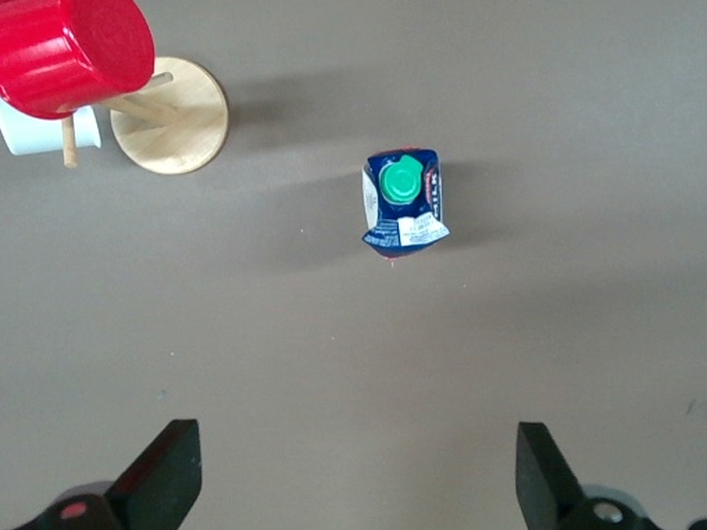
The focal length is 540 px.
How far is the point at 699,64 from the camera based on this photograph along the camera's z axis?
0.556 meters

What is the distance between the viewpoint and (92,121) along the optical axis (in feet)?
1.579

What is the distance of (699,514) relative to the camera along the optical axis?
2.039 feet

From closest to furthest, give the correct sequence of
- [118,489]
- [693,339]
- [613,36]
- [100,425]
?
[118,489], [613,36], [693,339], [100,425]

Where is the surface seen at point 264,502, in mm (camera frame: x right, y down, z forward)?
(-104, 280, 645)

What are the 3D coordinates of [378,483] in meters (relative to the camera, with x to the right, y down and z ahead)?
(0.030, 0.256, 0.636)

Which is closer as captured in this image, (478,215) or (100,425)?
(478,215)

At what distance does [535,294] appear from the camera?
59.8 cm

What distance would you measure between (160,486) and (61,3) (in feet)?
0.879

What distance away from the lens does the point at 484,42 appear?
0.565m

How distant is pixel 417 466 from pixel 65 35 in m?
0.543

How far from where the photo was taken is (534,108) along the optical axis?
57.2 centimetres

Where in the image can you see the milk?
[402,199]

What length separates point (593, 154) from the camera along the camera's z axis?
1.886 feet

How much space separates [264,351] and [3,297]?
11.67 inches

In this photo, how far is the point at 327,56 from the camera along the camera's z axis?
57.5 cm

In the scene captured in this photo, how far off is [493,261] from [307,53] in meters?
0.305

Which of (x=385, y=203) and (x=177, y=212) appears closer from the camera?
(x=385, y=203)
